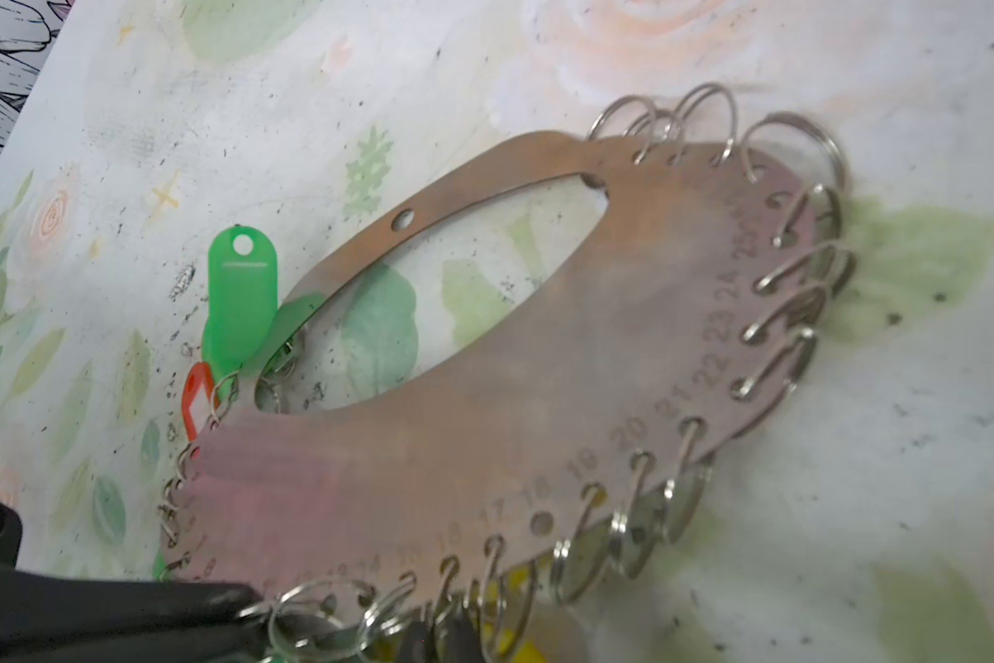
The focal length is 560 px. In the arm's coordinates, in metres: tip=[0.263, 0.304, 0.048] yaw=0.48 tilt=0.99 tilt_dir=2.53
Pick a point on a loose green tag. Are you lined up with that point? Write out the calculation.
Loose green tag: at (240, 288)
Going straight down, the gripper lands at: (529, 628)
Error right in the image ≈ -0.079 m
Error up in the image ≈ 0.087 m
Image right, in the arm's axes = (cos(yaw), sin(yaw)) = (cos(0.48), sin(0.48)) = (0.887, 0.462)
Image up, in the arm's axes = (-sin(yaw), cos(yaw)) = (-0.462, 0.887)
Move = error right × image right + error up × image up = -0.079 × (0.887, 0.462) + 0.087 × (-0.462, 0.887) = (-0.110, 0.041) m
Goal = tip + move = (0.263, 0.304) + (-0.110, 0.041) = (0.153, 0.345) m
Distance to move = √((-0.110)² + 0.041²) = 0.117 m
Lined up (within 0.02 m)? 0.117 ≥ 0.02, so no
